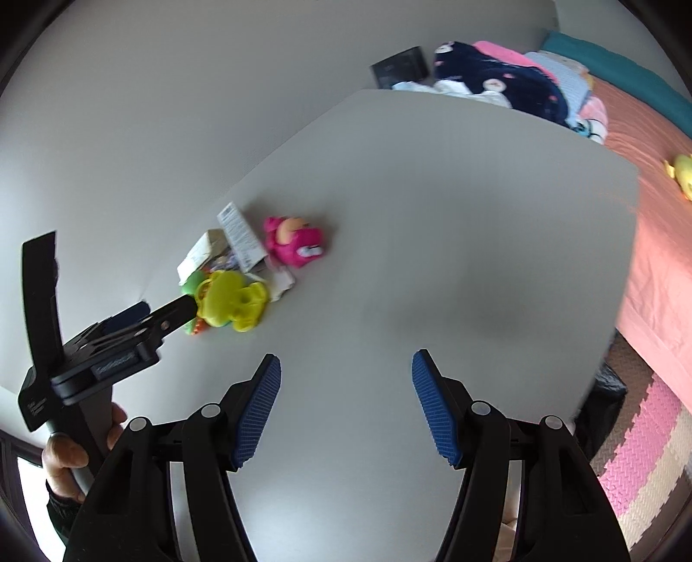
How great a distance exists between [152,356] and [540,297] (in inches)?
9.77

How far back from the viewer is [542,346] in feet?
0.440

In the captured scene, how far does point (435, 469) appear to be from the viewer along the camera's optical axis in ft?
0.419

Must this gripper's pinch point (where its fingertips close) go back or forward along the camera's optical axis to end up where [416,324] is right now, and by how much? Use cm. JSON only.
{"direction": "forward", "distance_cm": 4.7}

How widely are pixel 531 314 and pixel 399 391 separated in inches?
4.06

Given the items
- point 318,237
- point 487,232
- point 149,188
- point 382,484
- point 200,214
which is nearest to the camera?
point 382,484

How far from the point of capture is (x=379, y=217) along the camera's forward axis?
9.22 inches

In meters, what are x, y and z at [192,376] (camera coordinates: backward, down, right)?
(-0.236, 0.090, -0.162)

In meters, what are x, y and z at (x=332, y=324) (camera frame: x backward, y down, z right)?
(-0.202, 0.026, -0.010)

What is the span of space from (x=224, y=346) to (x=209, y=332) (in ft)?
0.108

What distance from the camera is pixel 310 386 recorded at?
7.28 inches

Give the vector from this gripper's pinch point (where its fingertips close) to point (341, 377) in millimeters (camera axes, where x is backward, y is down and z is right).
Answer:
(-50, 24, -5)

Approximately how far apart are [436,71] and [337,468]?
0.699 m

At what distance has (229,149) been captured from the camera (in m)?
0.350

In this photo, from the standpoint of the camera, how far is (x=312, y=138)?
36.9 centimetres

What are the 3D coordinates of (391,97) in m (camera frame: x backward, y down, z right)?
(-0.355, -0.326, 0.077)

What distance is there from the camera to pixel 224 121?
316 mm

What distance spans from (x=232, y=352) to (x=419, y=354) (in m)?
0.183

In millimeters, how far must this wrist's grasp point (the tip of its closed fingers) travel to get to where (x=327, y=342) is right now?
69

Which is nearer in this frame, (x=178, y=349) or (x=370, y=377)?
(x=370, y=377)

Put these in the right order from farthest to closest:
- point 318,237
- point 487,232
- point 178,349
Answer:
1. point 178,349
2. point 318,237
3. point 487,232

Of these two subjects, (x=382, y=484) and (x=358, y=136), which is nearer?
(x=382, y=484)

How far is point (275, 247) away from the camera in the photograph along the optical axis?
222 mm

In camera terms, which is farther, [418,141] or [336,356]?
[418,141]

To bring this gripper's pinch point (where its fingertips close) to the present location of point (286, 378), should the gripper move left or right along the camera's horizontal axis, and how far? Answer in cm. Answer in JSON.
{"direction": "left", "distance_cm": 4.7}

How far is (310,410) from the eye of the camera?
0.578ft

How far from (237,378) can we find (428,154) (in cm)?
29.5
